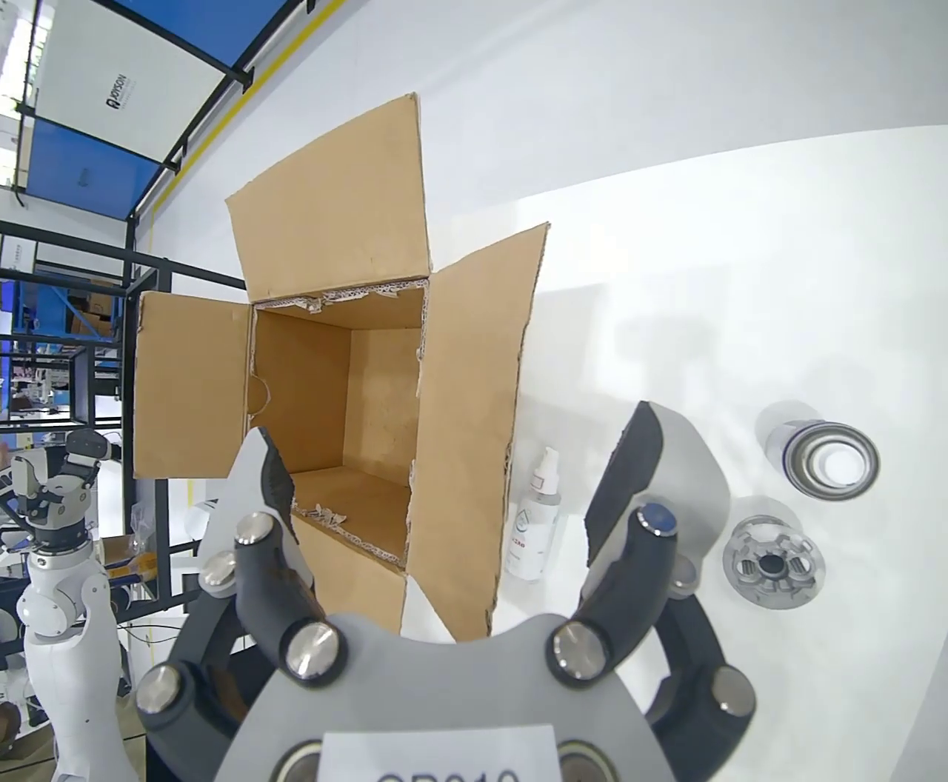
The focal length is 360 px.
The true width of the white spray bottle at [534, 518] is 3.8 cm.
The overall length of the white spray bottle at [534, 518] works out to 13.3 cm.
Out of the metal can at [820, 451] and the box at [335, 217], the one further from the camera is the box.
